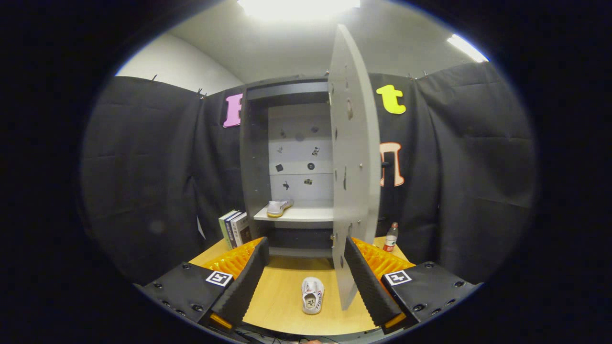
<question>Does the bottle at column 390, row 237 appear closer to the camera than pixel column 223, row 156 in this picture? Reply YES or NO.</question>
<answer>YES</answer>
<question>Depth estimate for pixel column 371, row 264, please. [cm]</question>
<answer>9.3 centimeters</answer>
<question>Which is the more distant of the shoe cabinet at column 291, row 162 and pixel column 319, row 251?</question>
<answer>The shoe cabinet at column 291, row 162</answer>
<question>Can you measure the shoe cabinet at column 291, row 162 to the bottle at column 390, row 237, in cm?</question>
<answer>73.1 centimeters</answer>
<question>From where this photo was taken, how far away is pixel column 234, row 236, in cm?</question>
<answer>70.8 centimeters</answer>
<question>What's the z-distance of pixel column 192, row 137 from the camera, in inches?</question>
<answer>38.7 inches</answer>
